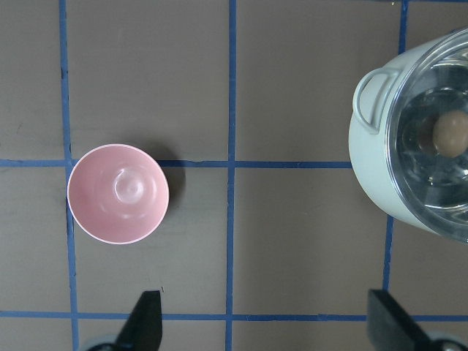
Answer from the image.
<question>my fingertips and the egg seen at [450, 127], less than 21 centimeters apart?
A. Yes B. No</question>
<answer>B</answer>
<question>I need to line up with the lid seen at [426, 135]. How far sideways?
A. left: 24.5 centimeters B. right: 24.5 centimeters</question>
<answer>B</answer>
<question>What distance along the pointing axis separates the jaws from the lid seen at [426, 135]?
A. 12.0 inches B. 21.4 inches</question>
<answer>A</answer>
